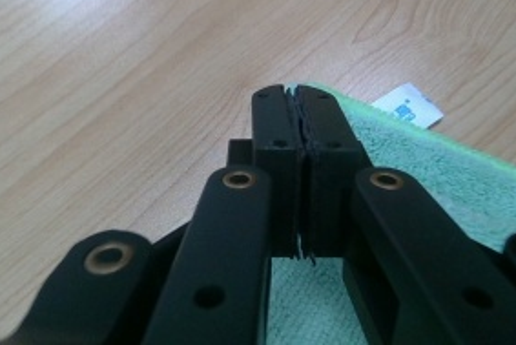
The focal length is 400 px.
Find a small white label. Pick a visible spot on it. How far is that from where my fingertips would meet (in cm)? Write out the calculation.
Where the fingertips would meet: pixel (299, 133), depth ≈ 11.2 cm
Small white label: pixel (405, 103), depth ≈ 16.1 cm
Ahead = object depth - fingertip depth = 16.1 - 11.2 = 4.9 cm
Right of the fingertips ≈ 4.8 cm
Down from the fingertips ≈ -1.1 cm
Total distance = sqrt(ahead^2 + right^2 + down^2) = sqrt(4.9^2 + 4.8^2 + (-1.1)^2) = 6.9 cm
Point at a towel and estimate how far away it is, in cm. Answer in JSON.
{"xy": [498, 199], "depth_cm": 13.3}
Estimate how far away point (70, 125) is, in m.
0.16
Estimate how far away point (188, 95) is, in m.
0.17
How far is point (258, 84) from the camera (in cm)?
16.8
